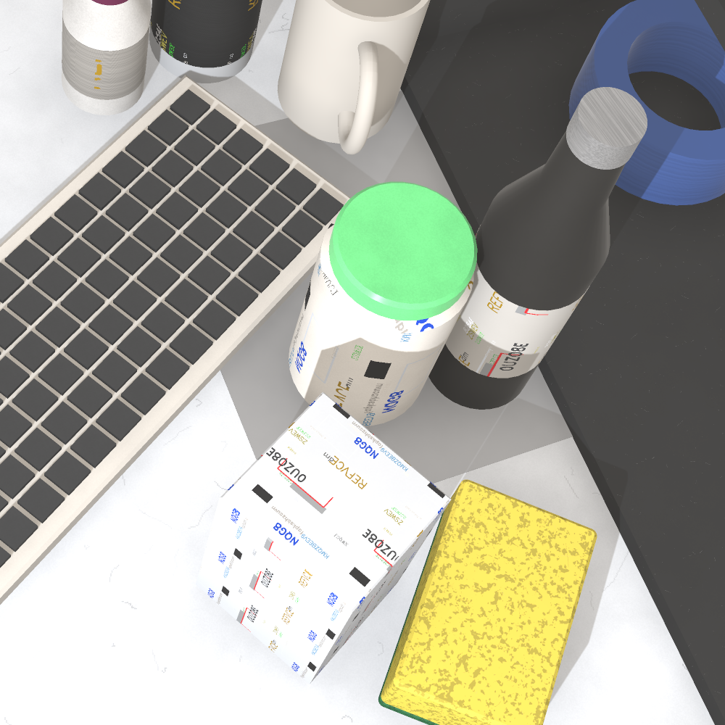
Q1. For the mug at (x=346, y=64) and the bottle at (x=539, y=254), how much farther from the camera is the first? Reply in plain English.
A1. The additional distance from the camera to the mug at (x=346, y=64), beyond the bottle at (x=539, y=254), is 12.7 centimeters.

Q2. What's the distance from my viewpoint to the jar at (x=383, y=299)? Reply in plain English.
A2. The depth of the jar at (x=383, y=299) is 69.6 centimeters.

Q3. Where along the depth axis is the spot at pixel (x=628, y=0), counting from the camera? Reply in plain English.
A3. From the viewpoint of this photo, the spot at pixel (x=628, y=0) is 96.2 centimeters away.

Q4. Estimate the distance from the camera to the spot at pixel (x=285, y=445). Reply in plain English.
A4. The spot at pixel (x=285, y=445) lies at roughly 66.9 centimeters from the camera.

